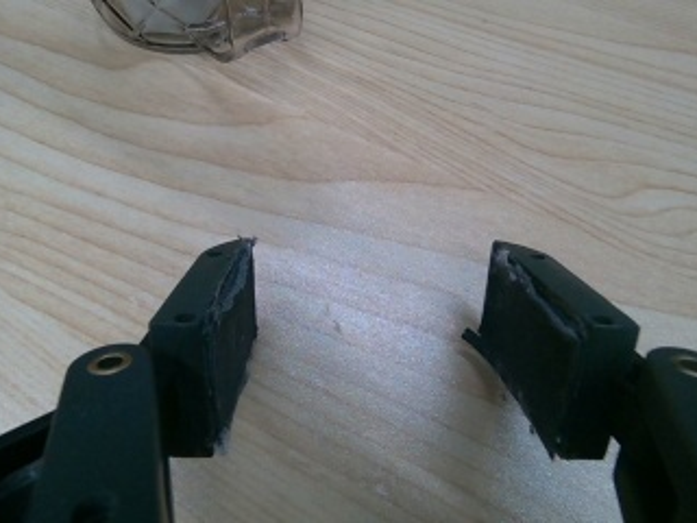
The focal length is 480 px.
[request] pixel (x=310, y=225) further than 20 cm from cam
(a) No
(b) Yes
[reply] (a) No
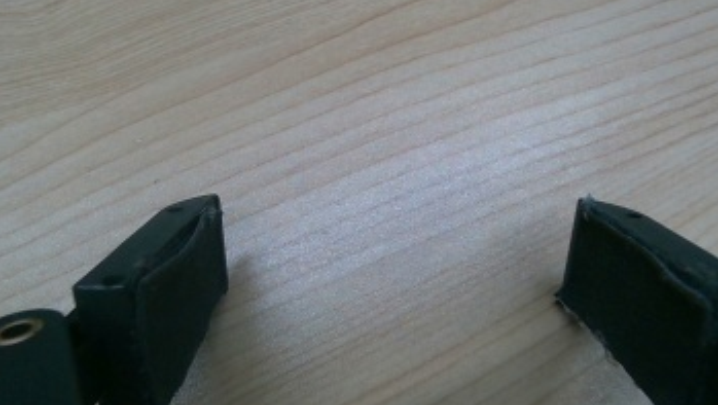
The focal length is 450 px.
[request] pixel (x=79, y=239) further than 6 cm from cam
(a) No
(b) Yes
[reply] (b) Yes
